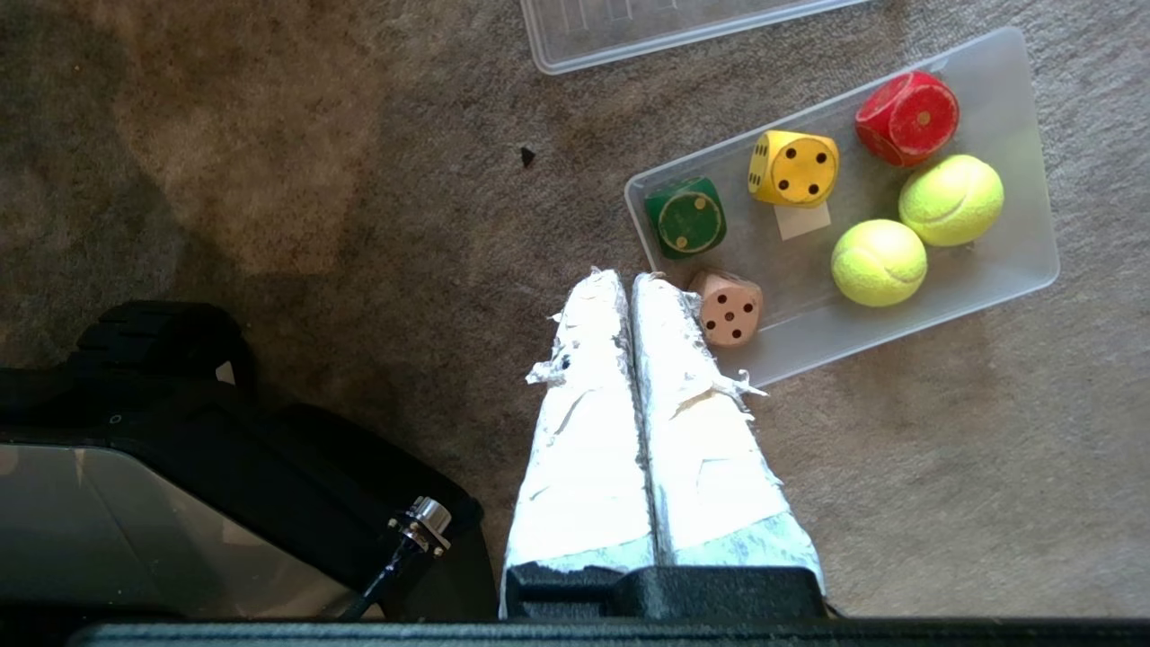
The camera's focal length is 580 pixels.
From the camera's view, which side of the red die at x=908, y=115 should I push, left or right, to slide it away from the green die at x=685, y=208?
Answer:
left
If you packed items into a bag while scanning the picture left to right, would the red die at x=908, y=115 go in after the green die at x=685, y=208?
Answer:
yes
